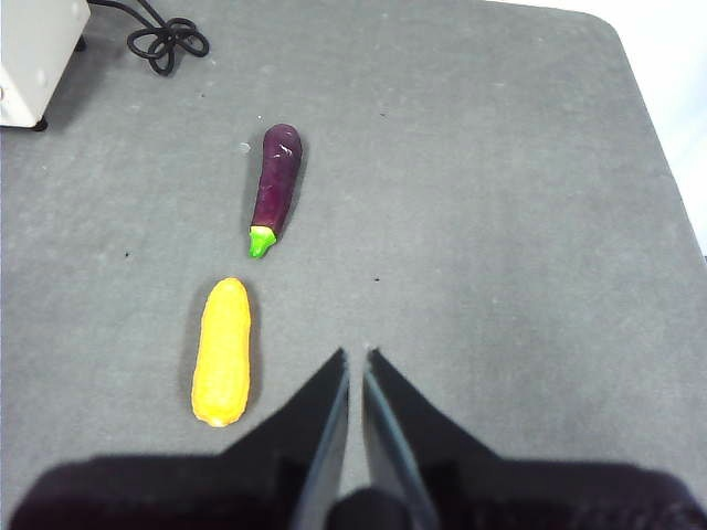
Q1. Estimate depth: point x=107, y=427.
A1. 402 mm.

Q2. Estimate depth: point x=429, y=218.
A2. 559 mm.

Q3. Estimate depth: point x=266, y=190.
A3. 506 mm.

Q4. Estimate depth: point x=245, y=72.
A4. 640 mm.

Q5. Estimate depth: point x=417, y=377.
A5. 461 mm.

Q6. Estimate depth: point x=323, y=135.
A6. 603 mm.

